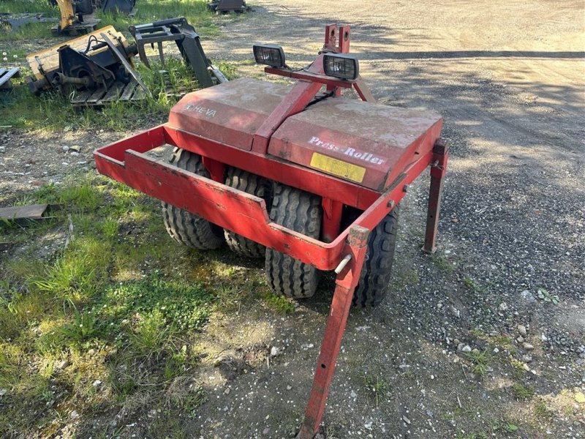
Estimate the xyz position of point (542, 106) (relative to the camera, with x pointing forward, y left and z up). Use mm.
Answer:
(6988, -4141, 1873)

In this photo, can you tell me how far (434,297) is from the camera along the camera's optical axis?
318cm

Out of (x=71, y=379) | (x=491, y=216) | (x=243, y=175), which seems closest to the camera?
(x=71, y=379)

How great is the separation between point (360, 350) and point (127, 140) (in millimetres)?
2094

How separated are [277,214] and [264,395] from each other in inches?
42.6

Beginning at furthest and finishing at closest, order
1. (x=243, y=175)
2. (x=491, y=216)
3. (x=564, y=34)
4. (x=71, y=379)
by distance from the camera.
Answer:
(x=564, y=34) → (x=491, y=216) → (x=243, y=175) → (x=71, y=379)

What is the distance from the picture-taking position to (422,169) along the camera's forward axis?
2807mm

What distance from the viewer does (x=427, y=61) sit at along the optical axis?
9359 mm

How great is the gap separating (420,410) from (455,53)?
950 centimetres

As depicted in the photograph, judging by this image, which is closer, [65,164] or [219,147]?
[219,147]

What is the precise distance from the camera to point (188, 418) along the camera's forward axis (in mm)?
2365

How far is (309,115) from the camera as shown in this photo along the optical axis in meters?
2.71

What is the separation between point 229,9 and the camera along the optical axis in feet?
46.7

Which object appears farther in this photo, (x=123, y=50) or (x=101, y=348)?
(x=123, y=50)

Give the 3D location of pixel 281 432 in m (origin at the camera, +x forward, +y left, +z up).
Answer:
(2.31, 0.06, -1.17)

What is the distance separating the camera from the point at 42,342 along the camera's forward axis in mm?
2729

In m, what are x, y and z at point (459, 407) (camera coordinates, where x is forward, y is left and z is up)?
(2.45, -0.97, -1.09)

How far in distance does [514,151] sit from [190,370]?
16.0 ft

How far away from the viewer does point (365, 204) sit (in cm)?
230

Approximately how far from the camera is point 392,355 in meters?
2.73

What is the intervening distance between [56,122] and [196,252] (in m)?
3.80

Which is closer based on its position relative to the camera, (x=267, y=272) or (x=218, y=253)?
(x=267, y=272)

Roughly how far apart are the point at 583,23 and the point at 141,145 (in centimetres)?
1439
